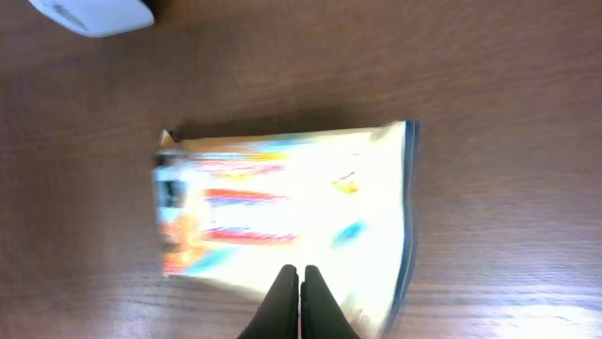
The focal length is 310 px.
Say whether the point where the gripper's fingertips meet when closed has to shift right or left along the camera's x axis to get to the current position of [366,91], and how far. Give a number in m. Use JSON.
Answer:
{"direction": "right", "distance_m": 0.055}

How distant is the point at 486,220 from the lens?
0.748ft

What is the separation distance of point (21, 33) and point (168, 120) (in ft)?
0.68

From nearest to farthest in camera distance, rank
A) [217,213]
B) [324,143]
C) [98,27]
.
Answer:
1. [324,143]
2. [217,213]
3. [98,27]

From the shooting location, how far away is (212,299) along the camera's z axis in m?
0.29

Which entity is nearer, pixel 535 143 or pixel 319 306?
pixel 319 306

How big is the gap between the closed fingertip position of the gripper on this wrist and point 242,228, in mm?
143

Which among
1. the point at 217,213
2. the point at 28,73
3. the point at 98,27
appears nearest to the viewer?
the point at 217,213

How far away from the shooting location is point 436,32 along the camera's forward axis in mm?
229

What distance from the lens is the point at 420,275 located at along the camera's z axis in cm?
24.2

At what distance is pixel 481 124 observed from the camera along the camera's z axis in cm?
22.5

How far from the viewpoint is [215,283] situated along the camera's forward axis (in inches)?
11.36

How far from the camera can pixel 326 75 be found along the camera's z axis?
0.25 metres

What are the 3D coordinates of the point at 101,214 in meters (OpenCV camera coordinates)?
(-0.207, 0.048, 0.318)

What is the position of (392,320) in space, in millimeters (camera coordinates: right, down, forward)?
(78, 125, 249)

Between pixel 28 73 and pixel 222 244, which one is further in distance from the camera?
pixel 28 73

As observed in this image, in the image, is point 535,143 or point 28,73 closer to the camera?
point 535,143

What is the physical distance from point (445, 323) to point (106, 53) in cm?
39.6

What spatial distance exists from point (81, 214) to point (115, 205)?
0.05 m

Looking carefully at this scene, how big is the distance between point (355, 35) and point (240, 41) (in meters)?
0.10

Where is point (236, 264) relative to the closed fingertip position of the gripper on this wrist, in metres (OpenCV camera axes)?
(-0.049, 0.041, 0.147)

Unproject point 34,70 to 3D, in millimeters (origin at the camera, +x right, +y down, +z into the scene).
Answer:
(-287, -107, 329)

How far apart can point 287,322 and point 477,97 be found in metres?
0.23

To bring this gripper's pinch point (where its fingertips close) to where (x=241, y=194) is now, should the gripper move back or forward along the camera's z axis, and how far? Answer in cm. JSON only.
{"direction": "forward", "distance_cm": 13.0}

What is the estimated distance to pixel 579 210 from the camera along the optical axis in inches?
8.39

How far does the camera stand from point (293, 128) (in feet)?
0.85

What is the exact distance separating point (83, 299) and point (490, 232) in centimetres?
40.5
